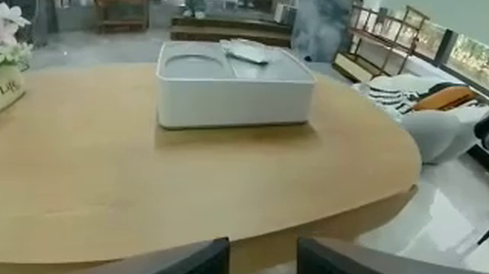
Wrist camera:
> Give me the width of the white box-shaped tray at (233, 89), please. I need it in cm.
24.2 centimetres.
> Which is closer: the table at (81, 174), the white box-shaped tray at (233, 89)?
The table.
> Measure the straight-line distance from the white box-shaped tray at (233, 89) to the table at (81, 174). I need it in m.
0.236 metres.
